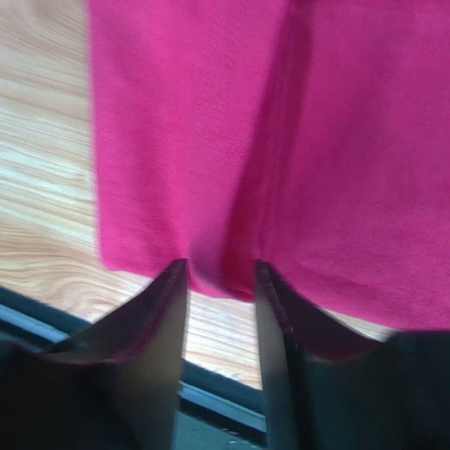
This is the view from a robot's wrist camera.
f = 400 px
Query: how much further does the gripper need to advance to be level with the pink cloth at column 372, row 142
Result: 28 millimeters
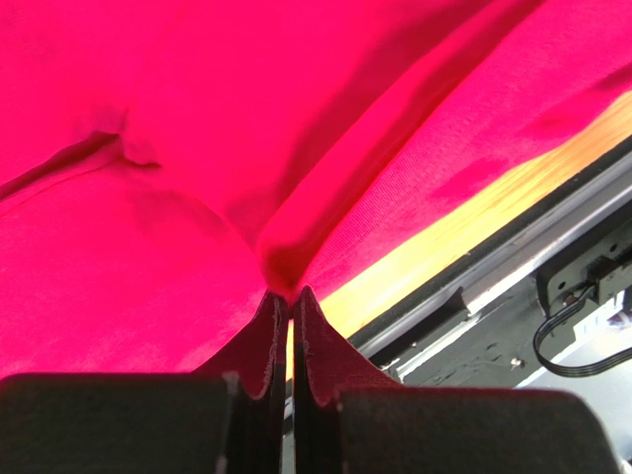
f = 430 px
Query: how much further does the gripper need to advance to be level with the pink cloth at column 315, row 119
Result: 37 millimeters
